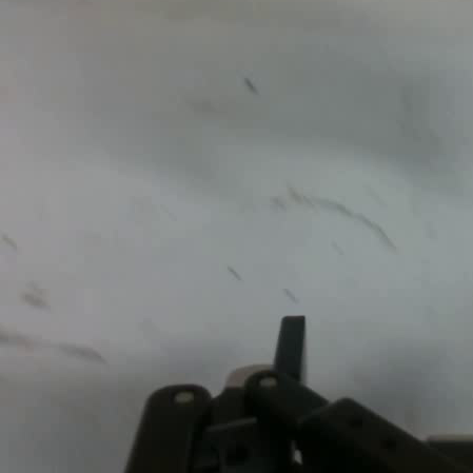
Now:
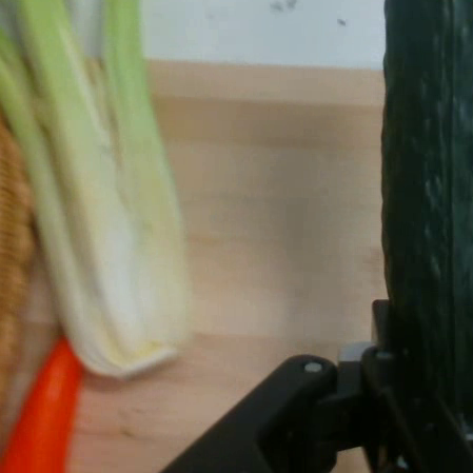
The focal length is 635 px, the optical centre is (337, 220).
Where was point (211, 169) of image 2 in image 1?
out of view
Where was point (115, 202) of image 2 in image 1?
out of view
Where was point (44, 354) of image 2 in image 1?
out of view
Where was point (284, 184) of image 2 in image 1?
out of view
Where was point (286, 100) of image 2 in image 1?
out of view
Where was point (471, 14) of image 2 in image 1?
out of view
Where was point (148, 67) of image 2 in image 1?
out of view
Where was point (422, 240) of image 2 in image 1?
out of view
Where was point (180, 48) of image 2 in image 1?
out of view
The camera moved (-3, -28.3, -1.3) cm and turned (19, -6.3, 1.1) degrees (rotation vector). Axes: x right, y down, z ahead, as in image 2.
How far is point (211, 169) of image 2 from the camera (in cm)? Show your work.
Match in image 1: out of view, so can't triangulate
Depth ≈ 31.7 cm
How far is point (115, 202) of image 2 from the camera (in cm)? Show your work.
Match in image 1: out of view, so can't triangulate
Depth ≈ 28.5 cm
